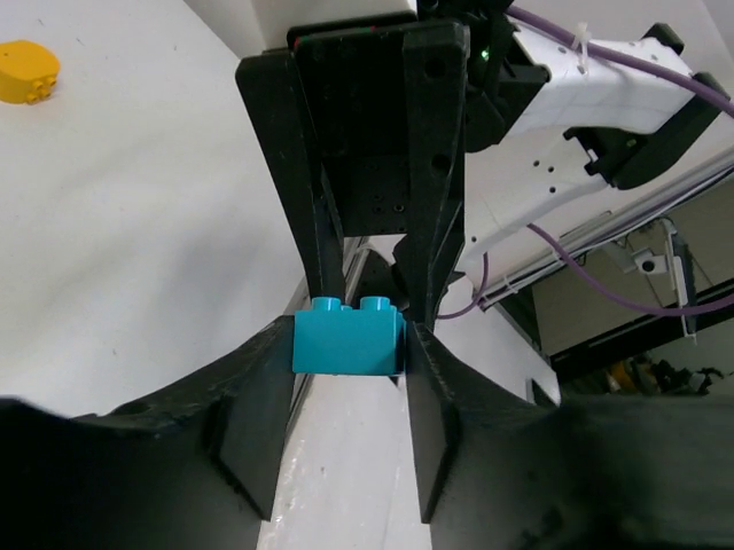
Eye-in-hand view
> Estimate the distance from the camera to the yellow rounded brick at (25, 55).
About 16.0 inches.
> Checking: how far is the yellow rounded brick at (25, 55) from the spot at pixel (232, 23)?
Somewhere around 16.7 inches.
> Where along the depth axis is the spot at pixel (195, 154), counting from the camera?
Roughly 21.8 inches from the viewpoint.
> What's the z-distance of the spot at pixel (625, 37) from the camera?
Approximately 24.8 inches.
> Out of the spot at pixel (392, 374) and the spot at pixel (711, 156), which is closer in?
the spot at pixel (392, 374)
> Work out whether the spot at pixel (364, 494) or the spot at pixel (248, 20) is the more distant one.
That would be the spot at pixel (248, 20).
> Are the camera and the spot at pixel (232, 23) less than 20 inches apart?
Nope.
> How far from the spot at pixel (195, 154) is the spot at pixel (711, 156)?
Straight line: 29.4 inches.
